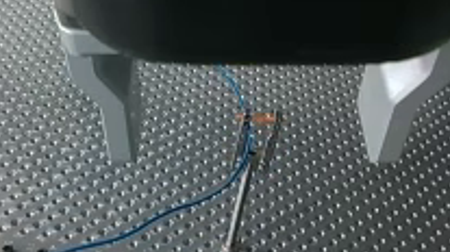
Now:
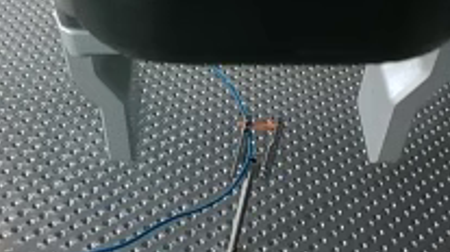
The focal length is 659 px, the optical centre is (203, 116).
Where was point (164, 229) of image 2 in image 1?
[163, 222]
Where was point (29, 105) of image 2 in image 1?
[28, 98]
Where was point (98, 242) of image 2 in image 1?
[98, 234]
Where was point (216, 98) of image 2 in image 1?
[215, 92]
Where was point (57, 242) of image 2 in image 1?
[56, 235]
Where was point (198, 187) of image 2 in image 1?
[198, 181]
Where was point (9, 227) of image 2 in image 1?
[9, 219]
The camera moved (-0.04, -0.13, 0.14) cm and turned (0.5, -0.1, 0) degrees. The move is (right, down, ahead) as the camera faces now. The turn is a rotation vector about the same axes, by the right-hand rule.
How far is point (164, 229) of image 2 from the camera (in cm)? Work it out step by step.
Match in image 1: (163, 222)
Lens distortion: small
Without the rotation = (163, 222) rotated by (-0.5, 0.1, 0) degrees = (164, 228)
Disparity in y = 228 - 229 = -1 px, too small to triangulate
Depth ≈ 63.1 cm
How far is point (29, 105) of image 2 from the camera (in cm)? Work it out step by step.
Match in image 1: (28, 98)
Lens distortion: small
Without the rotation = (28, 98) rotated by (-0.5, 0.1, 0) degrees = (29, 104)
Disparity in y = 104 - 105 = -1 px, too small to triangulate
Depth ≈ 74.4 cm
